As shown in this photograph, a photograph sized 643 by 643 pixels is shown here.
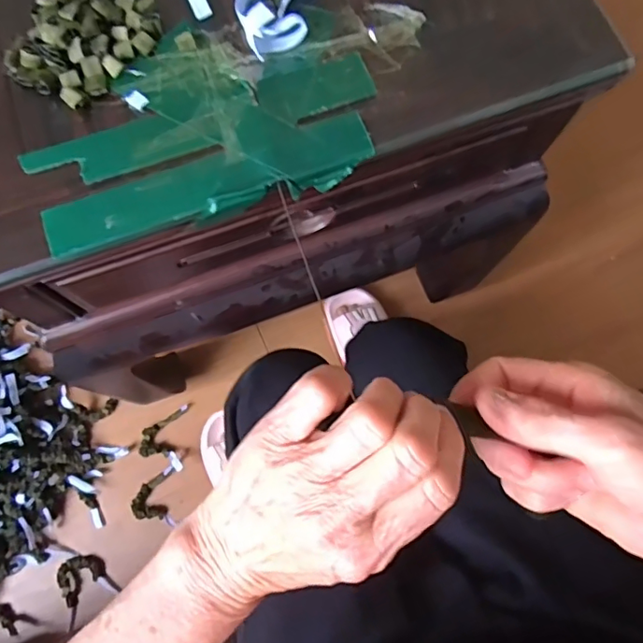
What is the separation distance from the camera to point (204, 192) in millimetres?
389

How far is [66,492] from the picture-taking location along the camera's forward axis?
0.88m

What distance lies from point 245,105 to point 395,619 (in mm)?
402

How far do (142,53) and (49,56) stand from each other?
0.07 meters

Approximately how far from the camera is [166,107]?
15.80 inches

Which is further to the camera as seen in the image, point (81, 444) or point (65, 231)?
point (81, 444)

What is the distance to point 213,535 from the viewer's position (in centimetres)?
24.9

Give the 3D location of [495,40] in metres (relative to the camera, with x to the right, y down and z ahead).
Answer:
(0.140, -0.227, 0.425)

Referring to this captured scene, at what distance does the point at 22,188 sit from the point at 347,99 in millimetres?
253

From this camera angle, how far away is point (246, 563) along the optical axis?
240 mm

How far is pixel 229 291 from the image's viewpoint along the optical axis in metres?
0.57

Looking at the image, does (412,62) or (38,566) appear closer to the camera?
(412,62)

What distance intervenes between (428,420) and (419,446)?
1.6cm

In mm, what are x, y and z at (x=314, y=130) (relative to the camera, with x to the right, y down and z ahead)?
(-5, -147, 403)

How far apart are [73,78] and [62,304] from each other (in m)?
0.20

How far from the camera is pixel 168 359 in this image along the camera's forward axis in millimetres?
905

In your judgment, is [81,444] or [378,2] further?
[81,444]

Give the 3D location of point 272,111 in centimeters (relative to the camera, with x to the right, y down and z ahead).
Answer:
(-3.8, -16.1, 40.3)

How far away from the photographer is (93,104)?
0.40 m

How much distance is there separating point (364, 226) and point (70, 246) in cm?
28.7

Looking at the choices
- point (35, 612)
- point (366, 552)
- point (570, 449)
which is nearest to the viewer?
point (366, 552)

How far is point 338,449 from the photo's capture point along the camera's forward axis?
0.21 meters

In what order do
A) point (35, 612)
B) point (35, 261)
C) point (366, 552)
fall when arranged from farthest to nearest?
point (35, 612), point (35, 261), point (366, 552)
